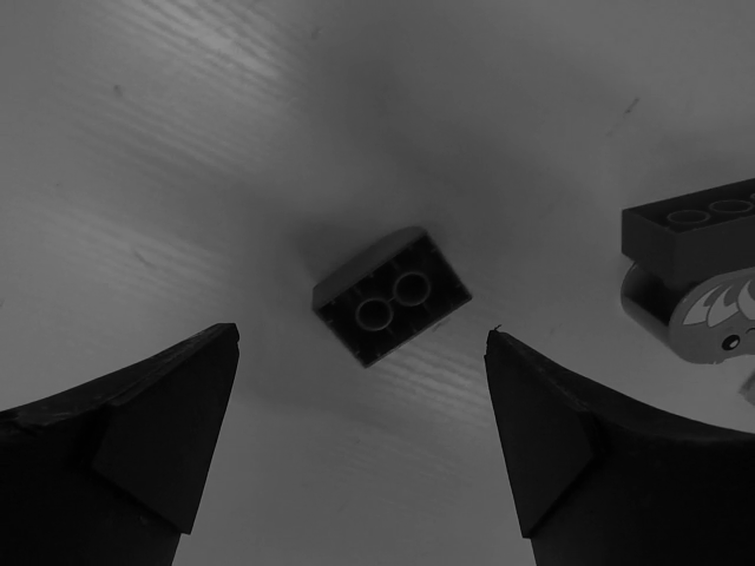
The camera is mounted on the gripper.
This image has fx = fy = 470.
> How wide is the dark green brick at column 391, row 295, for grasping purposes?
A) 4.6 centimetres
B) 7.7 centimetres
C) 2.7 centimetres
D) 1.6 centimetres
A) 4.6 centimetres
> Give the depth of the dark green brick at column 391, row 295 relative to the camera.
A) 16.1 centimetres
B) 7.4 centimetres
A) 16.1 centimetres
